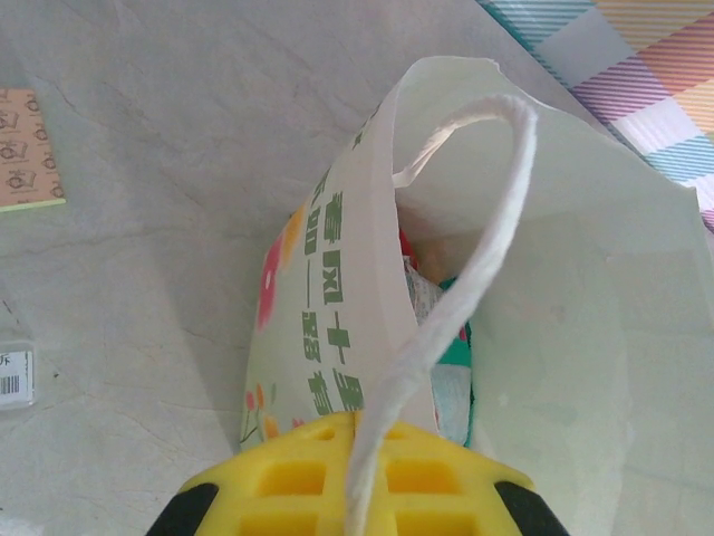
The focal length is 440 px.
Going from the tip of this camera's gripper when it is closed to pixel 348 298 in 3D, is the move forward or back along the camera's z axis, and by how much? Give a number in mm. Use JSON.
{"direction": "forward", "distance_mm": 40}

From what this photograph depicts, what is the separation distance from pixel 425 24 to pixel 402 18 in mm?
32

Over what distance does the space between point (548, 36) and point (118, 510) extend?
0.683m

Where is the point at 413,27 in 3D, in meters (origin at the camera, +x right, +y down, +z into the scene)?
(0.069, -0.266, 0.478)

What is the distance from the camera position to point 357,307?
0.416ft

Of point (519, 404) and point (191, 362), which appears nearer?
point (519, 404)

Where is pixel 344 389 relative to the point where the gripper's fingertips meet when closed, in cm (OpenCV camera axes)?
(-0.3, 0.2, 4.3)

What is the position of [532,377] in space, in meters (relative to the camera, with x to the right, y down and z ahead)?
(0.114, 0.068, 0.274)

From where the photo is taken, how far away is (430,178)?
258 mm

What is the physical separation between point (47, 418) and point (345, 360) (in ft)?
0.839

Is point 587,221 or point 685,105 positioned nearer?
point 587,221

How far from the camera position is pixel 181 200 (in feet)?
1.114

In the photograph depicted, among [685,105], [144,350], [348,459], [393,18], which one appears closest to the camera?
[348,459]

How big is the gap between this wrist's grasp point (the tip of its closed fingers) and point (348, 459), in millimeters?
24

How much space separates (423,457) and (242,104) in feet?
1.190

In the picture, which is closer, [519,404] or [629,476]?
[629,476]

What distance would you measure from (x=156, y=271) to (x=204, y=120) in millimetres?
130

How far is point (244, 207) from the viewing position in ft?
1.193

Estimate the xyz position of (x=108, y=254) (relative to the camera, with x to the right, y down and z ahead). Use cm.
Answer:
(-17.3, -1.1, 31.1)

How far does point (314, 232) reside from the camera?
6.76 inches

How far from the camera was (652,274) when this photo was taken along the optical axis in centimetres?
20.8

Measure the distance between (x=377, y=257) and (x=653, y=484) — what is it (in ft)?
0.645

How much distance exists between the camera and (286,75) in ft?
1.298

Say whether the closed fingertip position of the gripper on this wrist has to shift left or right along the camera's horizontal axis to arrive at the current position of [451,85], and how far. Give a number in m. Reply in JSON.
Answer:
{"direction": "right", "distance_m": 0.036}

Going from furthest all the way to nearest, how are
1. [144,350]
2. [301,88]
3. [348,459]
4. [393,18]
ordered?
[393,18]
[301,88]
[144,350]
[348,459]

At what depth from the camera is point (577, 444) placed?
9.43 inches

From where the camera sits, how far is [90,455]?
0.958ft
